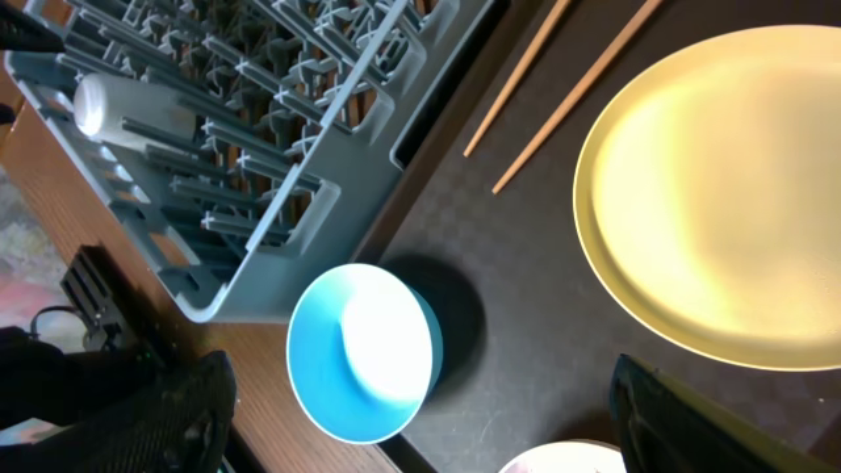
**Question:** am i left of the yellow plate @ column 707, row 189
**Answer:** Yes

**Question:** State whether the light blue bowl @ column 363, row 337 appears left or right of the gripper.
**Answer:** left

**Question:** What's the gripper-frame vertical offset between the gripper's line and the dish rack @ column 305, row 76 (cm)? No need to be exact. Digits only. Positive means down.
**Answer:** -4

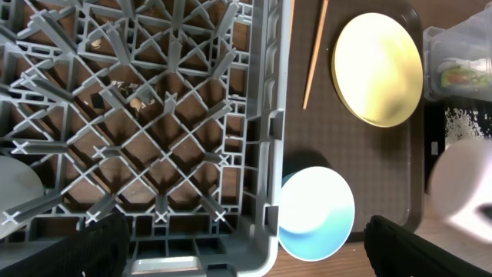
**Question:** am i left of the yellow plate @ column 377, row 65
**Answer:** Yes

**Question:** State whether the light blue bowl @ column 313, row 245 appears left or right of the gripper.
**Answer:** right

**Question:** What's the gripper-frame vertical offset between the gripper's line and the light blue bowl (cm)? No need to be exact. Digits only. Count down as positive.
**Answer:** 20

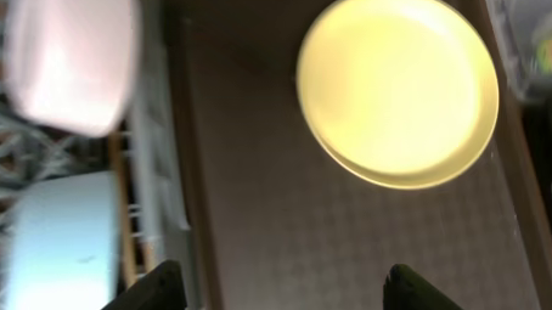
**Question:** am i left of the yellow plate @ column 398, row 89
**Answer:** Yes

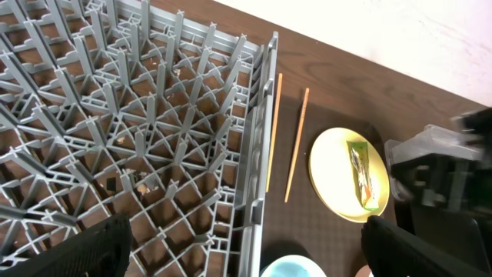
**Question:** am i left of the yellow plate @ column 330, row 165
**Answer:** Yes

